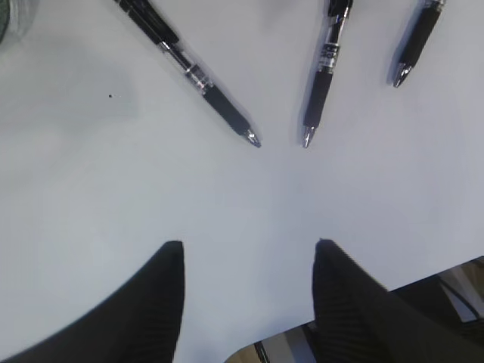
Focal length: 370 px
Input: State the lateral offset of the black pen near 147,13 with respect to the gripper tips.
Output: 0.063 m to the left
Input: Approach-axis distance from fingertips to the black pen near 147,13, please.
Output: About 0.154 m
